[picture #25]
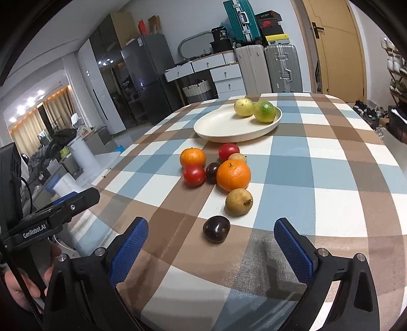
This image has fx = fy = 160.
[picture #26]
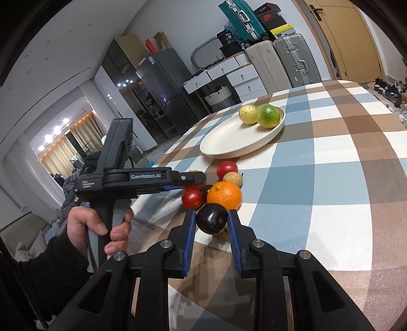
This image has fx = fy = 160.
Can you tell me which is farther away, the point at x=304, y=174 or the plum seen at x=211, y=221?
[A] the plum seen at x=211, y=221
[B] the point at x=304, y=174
[B]
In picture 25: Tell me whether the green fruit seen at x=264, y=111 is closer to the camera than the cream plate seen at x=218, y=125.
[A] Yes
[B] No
[A]
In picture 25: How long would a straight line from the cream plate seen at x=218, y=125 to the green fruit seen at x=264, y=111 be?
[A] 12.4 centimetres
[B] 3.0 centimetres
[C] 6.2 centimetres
[A]
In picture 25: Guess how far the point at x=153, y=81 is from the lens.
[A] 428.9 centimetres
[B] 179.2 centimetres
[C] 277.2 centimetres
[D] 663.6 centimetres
[B]
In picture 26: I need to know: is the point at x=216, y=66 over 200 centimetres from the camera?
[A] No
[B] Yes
[A]
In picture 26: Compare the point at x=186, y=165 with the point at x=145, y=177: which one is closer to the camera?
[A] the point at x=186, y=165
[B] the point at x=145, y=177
[B]
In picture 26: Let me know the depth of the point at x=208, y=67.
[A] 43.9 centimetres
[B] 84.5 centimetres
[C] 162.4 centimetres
[C]
